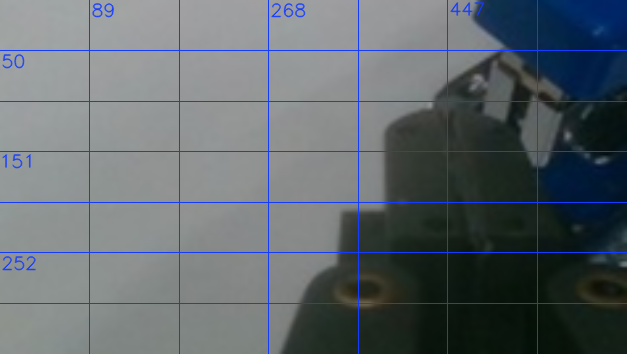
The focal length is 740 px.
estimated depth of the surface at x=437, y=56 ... 18 cm
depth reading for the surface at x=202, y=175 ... 16 cm
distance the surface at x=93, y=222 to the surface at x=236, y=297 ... 4 cm
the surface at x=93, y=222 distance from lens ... 16 cm
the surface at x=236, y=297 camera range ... 14 cm
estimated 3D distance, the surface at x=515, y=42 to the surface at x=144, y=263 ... 9 cm
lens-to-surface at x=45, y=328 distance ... 14 cm
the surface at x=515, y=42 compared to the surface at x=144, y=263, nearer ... the surface at x=515, y=42
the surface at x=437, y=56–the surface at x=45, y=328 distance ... 10 cm
